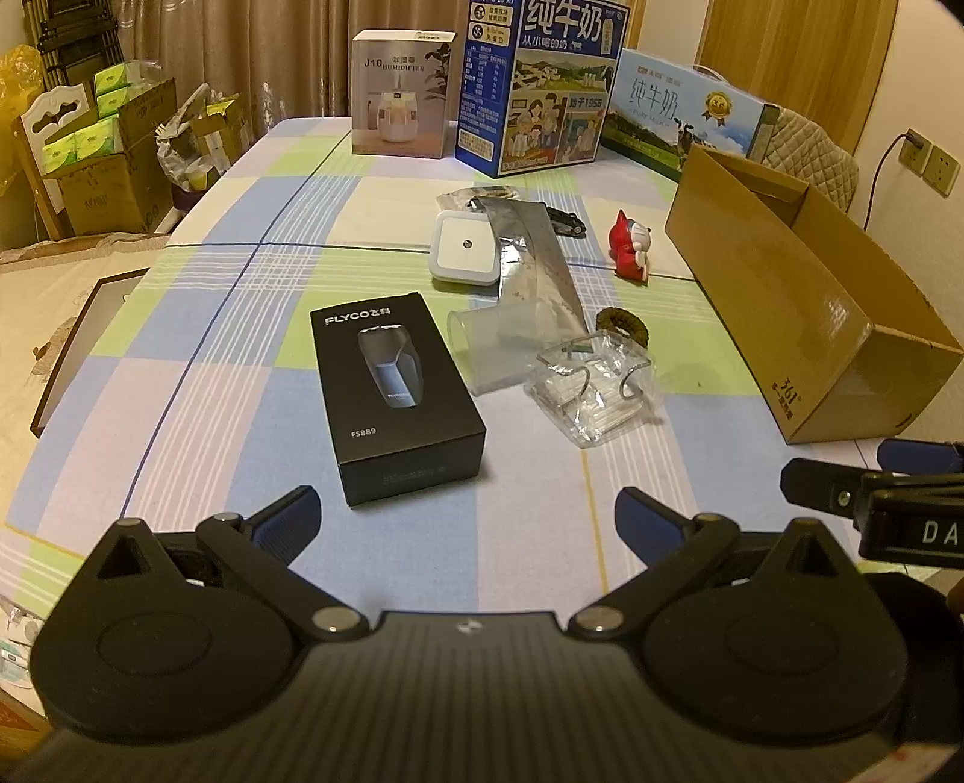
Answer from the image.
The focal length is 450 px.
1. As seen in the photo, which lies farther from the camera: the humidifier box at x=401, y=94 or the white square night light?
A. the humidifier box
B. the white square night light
A
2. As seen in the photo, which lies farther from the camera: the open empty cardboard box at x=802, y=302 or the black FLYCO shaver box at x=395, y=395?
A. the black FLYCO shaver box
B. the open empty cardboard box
B
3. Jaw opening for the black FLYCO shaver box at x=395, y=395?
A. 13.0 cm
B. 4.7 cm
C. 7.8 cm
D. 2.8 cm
C
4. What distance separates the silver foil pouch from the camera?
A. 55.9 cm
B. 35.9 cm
B
